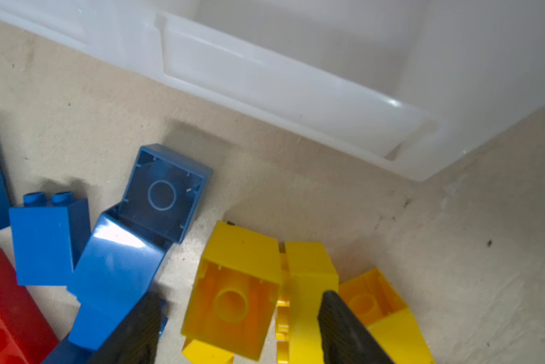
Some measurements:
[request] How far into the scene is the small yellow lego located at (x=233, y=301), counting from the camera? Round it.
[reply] It's roughly 11 centimetres from the lens.
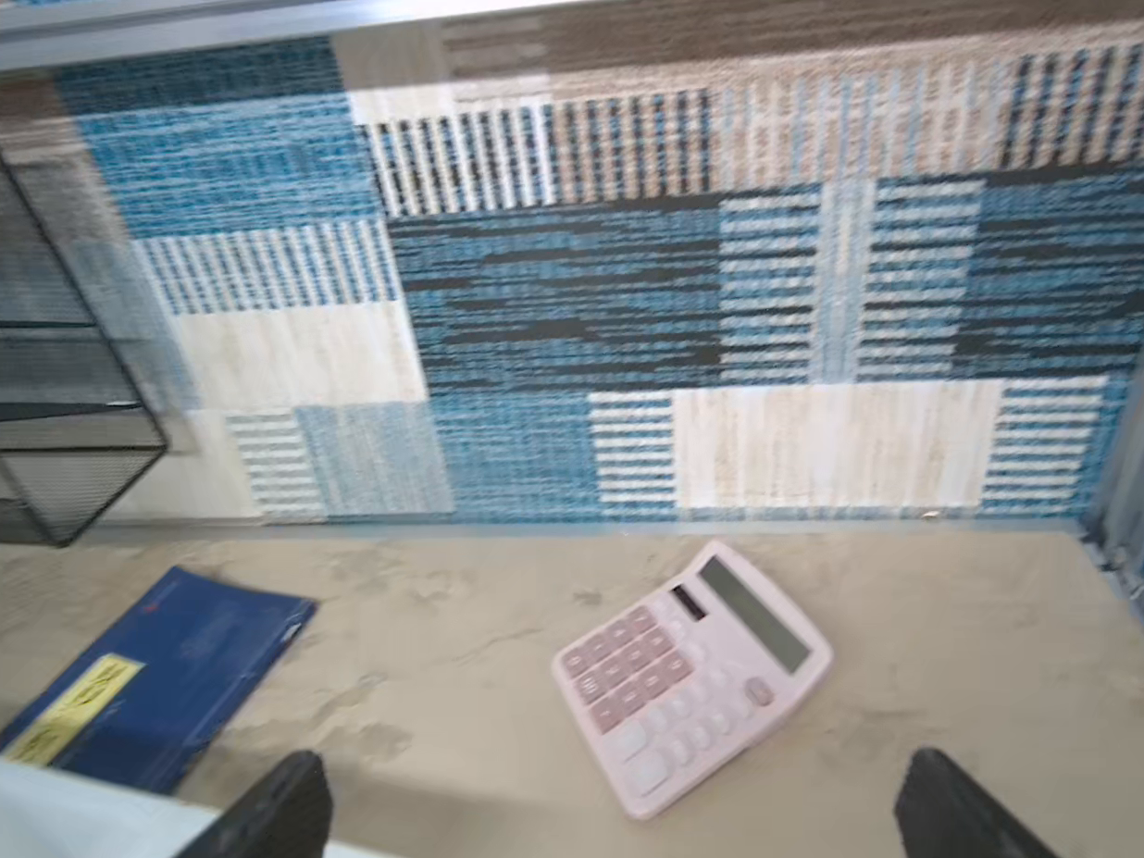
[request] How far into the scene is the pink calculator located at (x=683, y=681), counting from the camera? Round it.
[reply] It's roughly 37 centimetres from the lens.
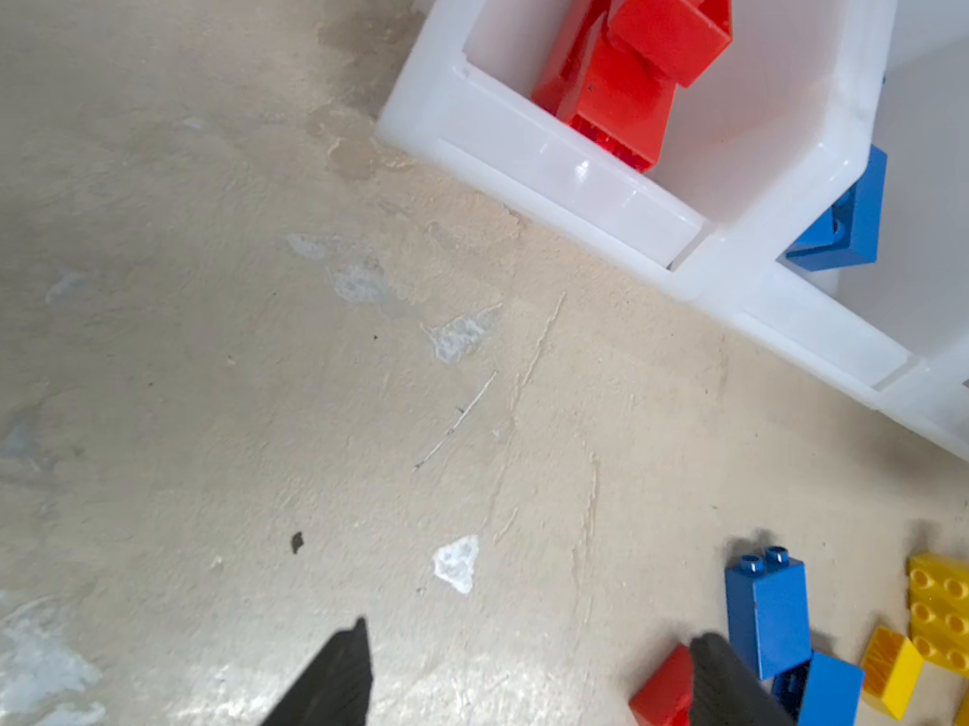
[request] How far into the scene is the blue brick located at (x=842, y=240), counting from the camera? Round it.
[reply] It's roughly 25 centimetres from the lens.
